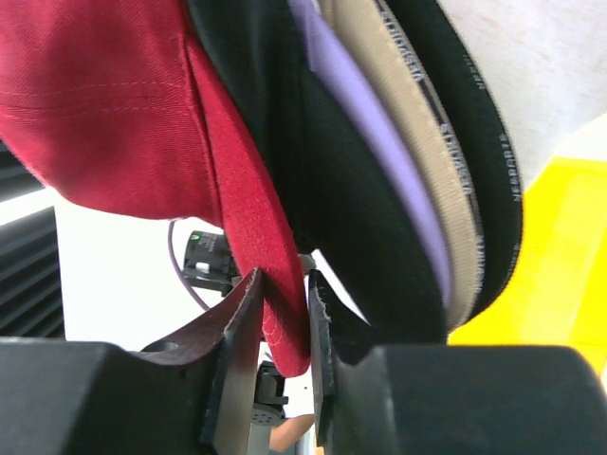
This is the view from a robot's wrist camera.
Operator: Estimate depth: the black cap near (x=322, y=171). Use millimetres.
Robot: 122 millimetres.
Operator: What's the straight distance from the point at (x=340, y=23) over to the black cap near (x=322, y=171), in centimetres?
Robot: 4 centimetres.
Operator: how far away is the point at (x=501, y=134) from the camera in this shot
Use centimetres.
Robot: 10 centimetres.
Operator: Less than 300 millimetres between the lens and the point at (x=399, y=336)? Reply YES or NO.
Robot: YES.
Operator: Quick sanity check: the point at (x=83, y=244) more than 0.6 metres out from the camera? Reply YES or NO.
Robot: YES.
